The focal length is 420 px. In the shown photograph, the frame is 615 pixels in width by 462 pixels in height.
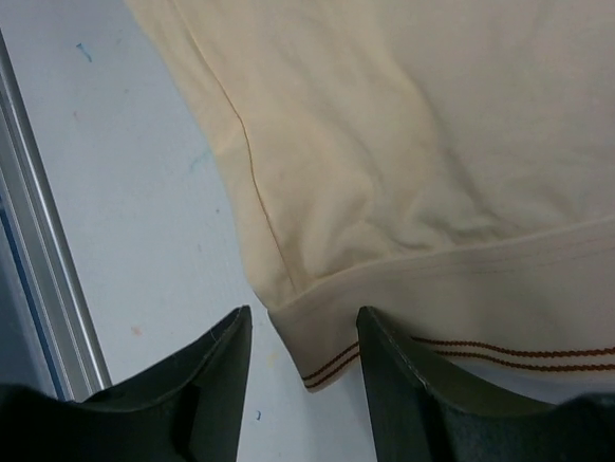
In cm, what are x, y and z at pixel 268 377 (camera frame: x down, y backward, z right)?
(6.8, -19.0, -1.8)

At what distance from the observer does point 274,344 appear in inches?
7.30

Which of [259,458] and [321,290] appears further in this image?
[259,458]

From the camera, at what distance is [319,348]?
15.3cm

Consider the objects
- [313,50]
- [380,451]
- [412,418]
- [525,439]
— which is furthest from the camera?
[313,50]

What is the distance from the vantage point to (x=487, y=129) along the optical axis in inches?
4.59

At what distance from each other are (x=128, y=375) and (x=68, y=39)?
204 millimetres

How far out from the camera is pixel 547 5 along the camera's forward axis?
10.5 centimetres

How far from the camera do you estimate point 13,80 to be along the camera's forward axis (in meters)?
0.280

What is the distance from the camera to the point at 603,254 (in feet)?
0.344

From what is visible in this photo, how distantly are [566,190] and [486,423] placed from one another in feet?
0.277

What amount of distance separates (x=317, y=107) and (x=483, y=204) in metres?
0.066

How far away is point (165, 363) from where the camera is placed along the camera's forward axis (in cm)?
9.2

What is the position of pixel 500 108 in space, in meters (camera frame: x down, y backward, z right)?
(-0.034, -0.114, 0.053)

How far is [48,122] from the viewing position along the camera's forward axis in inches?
10.38

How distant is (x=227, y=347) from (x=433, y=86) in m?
0.095

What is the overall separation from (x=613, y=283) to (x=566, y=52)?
60 millimetres

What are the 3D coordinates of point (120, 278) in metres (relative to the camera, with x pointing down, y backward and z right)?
(0.028, -0.246, -0.111)

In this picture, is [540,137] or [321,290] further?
[321,290]

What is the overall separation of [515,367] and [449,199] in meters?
0.054

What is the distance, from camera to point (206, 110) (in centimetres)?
17.7

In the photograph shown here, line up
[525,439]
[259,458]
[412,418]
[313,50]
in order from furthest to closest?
[259,458] > [313,50] > [412,418] > [525,439]

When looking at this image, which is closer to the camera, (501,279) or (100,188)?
(501,279)
